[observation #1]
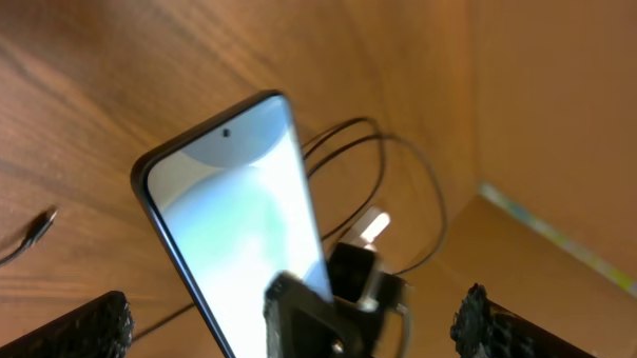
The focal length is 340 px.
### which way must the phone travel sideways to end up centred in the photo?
Right.

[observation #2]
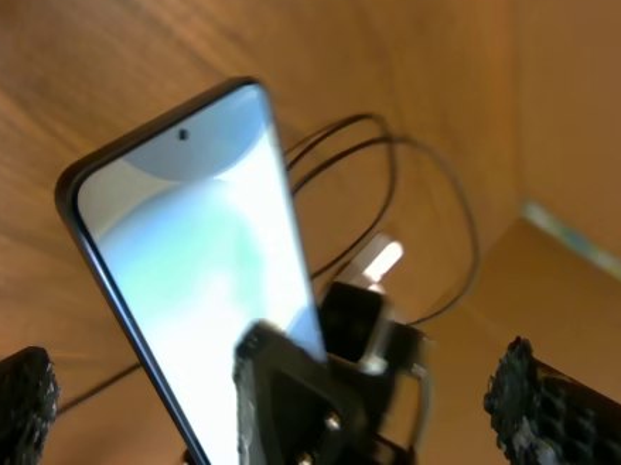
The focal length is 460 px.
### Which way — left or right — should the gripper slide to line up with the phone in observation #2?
Left.

